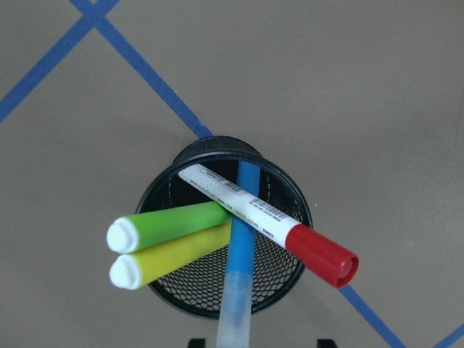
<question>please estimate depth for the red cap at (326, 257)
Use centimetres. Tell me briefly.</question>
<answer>About 13.9 cm.</answer>
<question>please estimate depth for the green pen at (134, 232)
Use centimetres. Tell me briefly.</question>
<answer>About 13.8 cm.</answer>
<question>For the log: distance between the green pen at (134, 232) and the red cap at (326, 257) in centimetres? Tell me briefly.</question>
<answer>Best guess: 8.0 cm.</answer>
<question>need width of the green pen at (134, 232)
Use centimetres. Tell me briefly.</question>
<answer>Close to 1.4 cm.</answer>
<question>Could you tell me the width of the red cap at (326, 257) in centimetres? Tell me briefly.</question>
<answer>Around 1.5 cm across.</answer>
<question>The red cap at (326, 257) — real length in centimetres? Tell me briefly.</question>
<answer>Roughly 3.2 cm.</answer>
